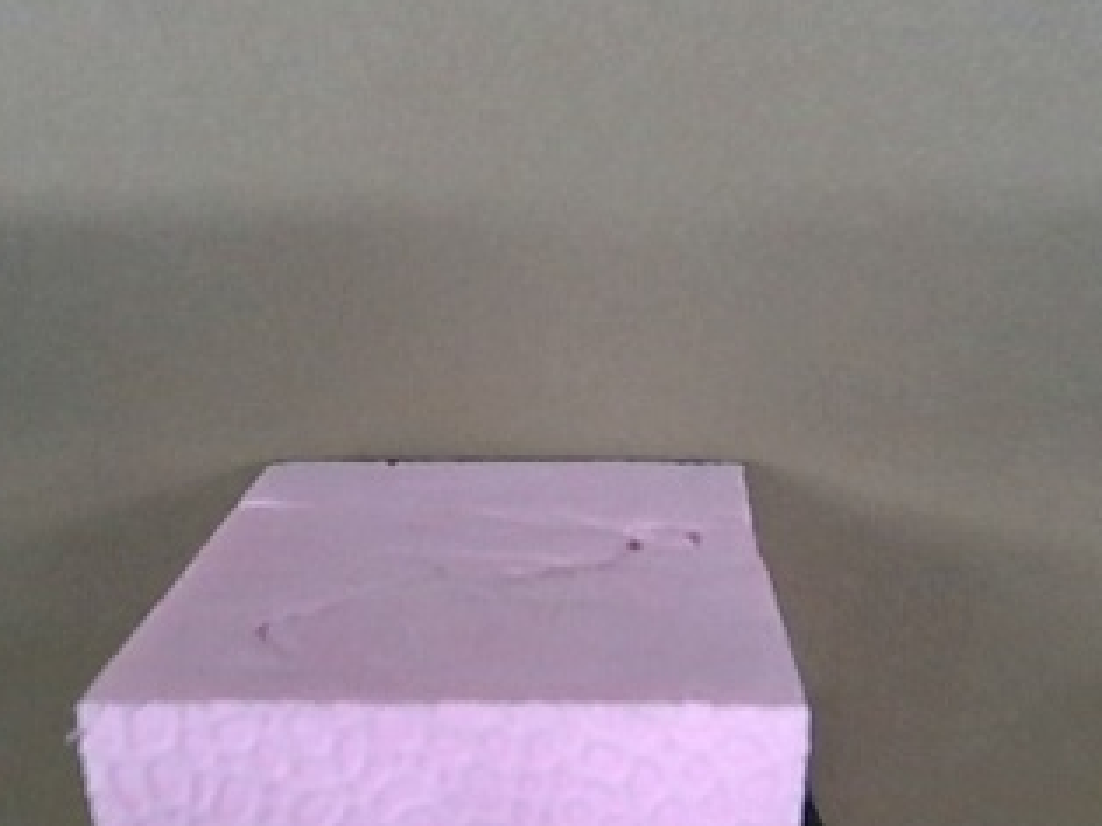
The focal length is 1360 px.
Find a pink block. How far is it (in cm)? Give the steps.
Location: (446, 761)
Endpoints: (89, 782), (802, 782)
Span in pixels = 802 - 89 = 713 px
True span ≈ 6.0 cm
Depth = focal length * true span / span in pixels = 1360 * 6.0 / 713 = 11.4 cm
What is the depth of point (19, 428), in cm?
17.6
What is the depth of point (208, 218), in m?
0.169
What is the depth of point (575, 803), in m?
0.112
